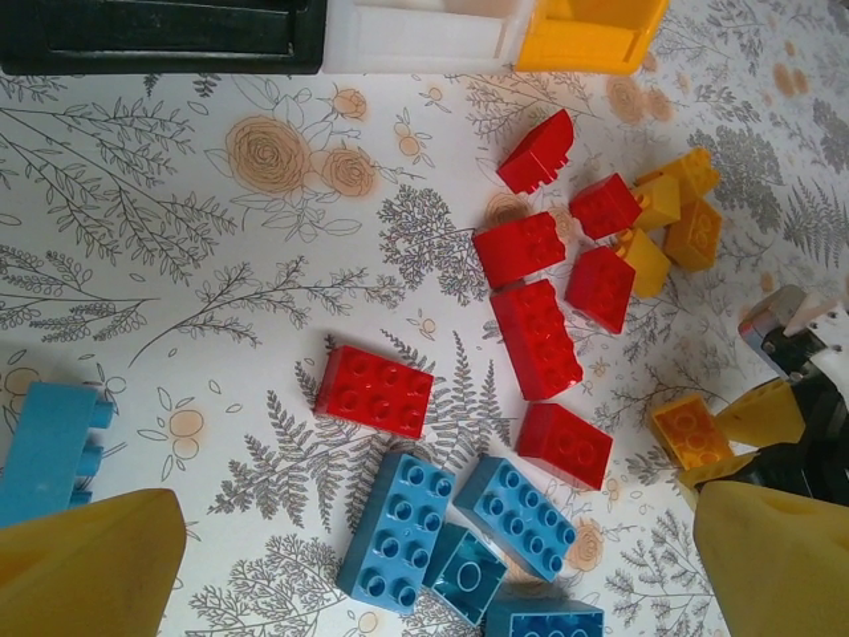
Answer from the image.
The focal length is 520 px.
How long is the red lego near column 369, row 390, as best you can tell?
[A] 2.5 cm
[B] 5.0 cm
B
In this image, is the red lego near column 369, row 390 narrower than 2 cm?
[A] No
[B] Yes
A
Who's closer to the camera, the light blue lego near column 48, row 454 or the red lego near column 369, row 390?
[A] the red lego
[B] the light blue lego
B
